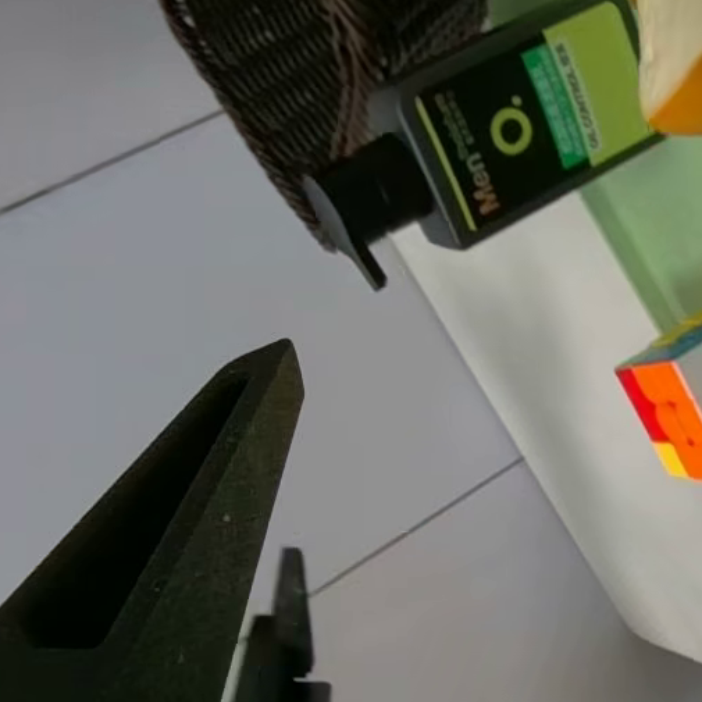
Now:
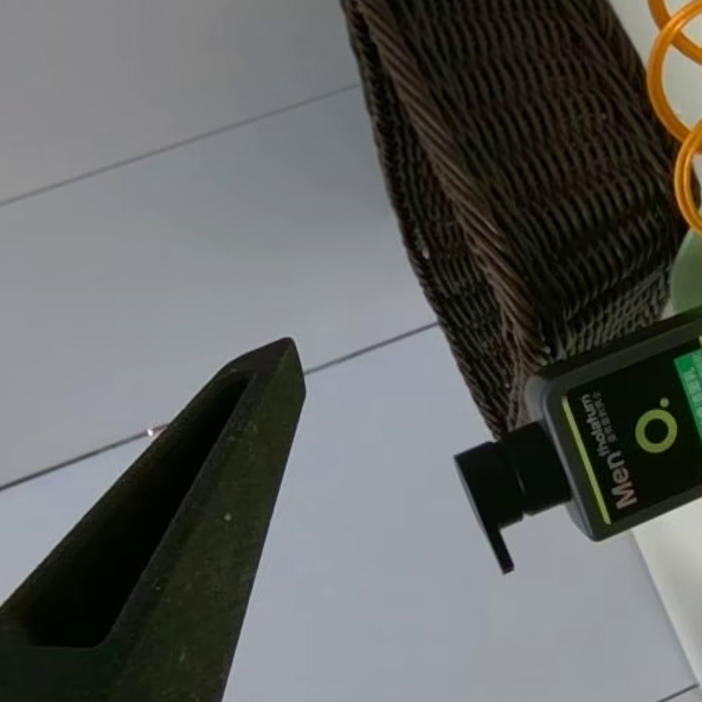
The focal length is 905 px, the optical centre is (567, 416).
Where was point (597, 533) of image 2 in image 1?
[463, 241]
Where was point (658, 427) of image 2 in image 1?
[512, 127]
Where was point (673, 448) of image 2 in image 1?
[529, 148]
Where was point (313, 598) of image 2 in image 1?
[110, 430]
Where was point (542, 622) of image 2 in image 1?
[361, 421]
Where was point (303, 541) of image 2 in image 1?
[86, 372]
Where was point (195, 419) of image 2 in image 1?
on the gripper
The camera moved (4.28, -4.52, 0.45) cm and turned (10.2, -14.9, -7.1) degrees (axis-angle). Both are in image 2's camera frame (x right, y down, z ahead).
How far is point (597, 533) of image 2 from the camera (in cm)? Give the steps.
In image 1: (463, 241)
Lens distortion: small
Without the rotation = (463, 241) rotated by (-10.2, 14.9, 7.1) degrees = (712, 407)
Parallax in y = 407 − 533 = -126 px
Pixels from centre = 407 − 416 = -9 px
Depth = (focal length × move down − pixels from centre × move ahead) ÷ parallax = (905 × (-4.52) − (-9) × 0.45) ÷ (-126) = (-4090.6 − (-4.05)) ÷ (-126) = -4086.55 ÷ (-126) = 32.4 cm
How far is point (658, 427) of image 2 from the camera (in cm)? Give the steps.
In image 1: (512, 127)
Lens distortion: small
Without the rotation = (512, 127) rotated by (-10.2, 14.9, 7.1) degrees = (773, 303)
Parallax in y = 303 − 427 = -124 px
Pixels from centre = 303 − 416 = -113 px
Depth = (focal length × move down − pixels from centre × move ahead) ÷ parallax = (905 × (-4.52) − (-113) × 0.45) ÷ (-124) = (-4090.6 − (-50.85)) ÷ (-124) = -4039.75 ÷ (-124) = 32.6 cm
